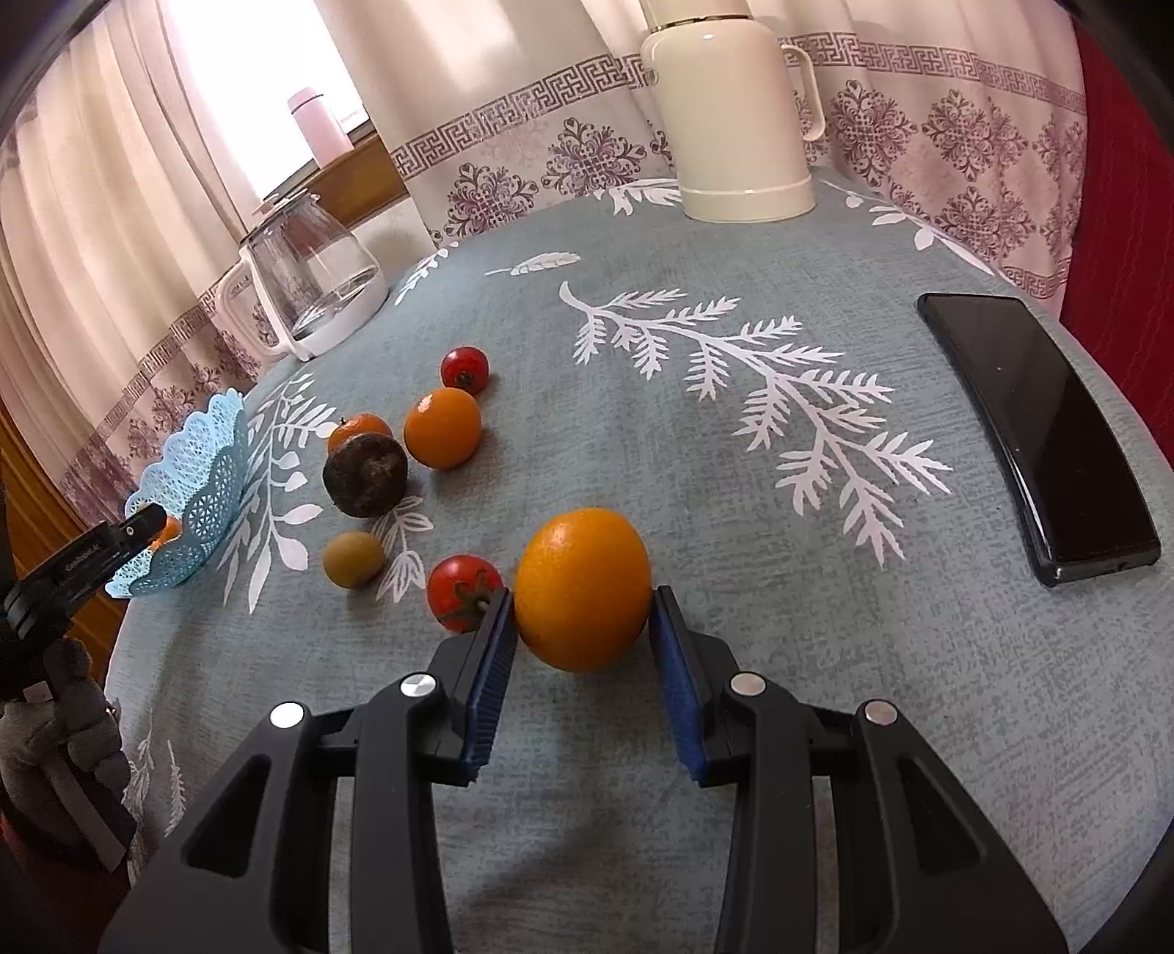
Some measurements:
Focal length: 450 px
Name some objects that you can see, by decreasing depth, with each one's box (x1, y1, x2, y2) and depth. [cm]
1. glass electric kettle: [216, 191, 390, 361]; 44.8 cm
2. red tomato: [440, 346, 489, 395]; 24.4 cm
3. dark brown round fruit: [323, 432, 408, 518]; 19.6 cm
4. green olive: [322, 531, 385, 589]; 17.3 cm
5. red tomato: [426, 555, 503, 633]; 14.0 cm

